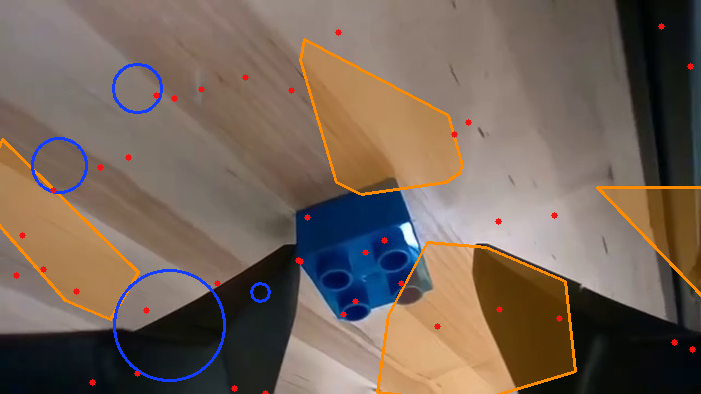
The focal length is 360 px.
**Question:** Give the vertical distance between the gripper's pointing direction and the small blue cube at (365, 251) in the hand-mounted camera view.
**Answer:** up 0.4 inches

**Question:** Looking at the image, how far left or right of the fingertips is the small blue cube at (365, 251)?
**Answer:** left 0.3 inches

